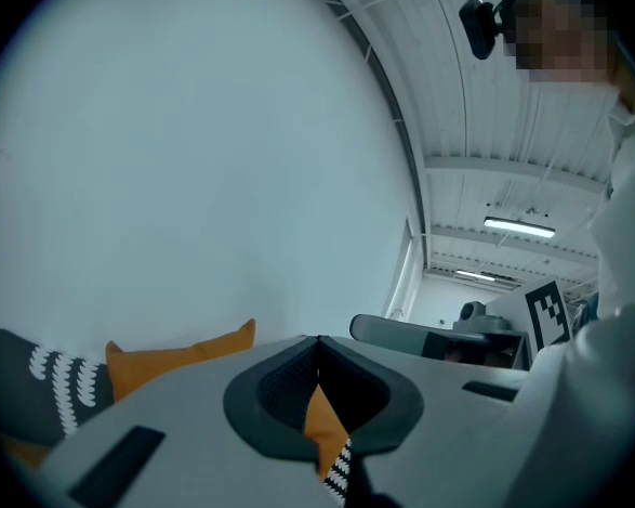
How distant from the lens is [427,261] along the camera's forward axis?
4594 millimetres

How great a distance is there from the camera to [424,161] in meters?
1.688

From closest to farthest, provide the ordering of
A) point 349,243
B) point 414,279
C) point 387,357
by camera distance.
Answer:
point 387,357
point 349,243
point 414,279

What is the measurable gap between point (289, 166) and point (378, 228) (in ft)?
2.991

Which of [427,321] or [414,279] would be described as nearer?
[414,279]

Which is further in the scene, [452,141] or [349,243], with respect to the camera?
[452,141]

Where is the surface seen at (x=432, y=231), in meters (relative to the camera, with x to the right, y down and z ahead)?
(2.475, -0.491, 3.100)

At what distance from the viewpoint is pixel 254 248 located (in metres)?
0.483

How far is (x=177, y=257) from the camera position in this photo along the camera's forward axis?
323 millimetres

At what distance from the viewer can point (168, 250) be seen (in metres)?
0.304

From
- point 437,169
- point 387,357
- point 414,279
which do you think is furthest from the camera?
point 414,279

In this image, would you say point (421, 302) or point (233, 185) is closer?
point (233, 185)

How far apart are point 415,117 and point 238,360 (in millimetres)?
2187

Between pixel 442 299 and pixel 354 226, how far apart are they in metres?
5.875

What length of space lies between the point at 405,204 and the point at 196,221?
209.5 cm

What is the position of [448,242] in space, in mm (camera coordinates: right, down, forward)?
(3235, -294, 3414)

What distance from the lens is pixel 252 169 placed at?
1.413 ft

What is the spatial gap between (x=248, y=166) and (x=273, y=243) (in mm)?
249

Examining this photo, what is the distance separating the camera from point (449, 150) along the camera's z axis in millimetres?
1426

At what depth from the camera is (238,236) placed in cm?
43.8

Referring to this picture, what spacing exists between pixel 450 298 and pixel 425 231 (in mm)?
3409

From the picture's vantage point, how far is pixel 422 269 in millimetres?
4980

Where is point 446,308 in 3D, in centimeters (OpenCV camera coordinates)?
(438.8, 185.4, 459.4)
